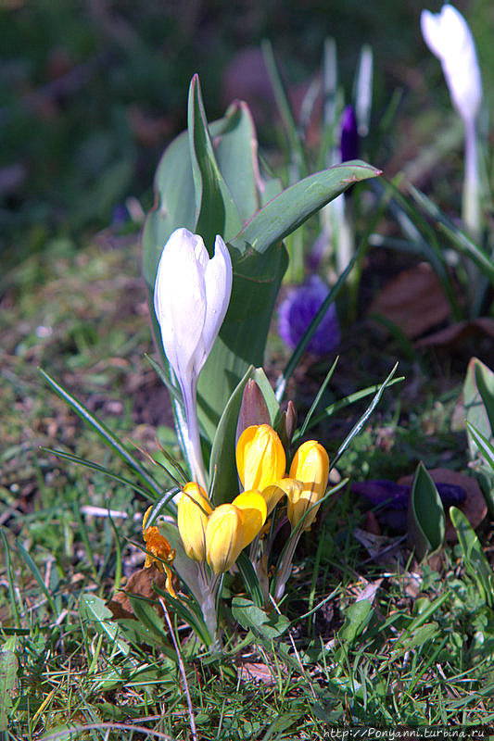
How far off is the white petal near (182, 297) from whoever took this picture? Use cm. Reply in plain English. The depth is 31.1 centimeters.
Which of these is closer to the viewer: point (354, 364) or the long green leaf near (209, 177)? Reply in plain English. The long green leaf near (209, 177) is the nearer one.
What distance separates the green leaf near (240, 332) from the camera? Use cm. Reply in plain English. Roughly 36.0 centimeters from the viewpoint.
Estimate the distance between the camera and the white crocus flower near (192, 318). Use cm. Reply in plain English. About 31.4 centimeters.
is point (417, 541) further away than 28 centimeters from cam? yes
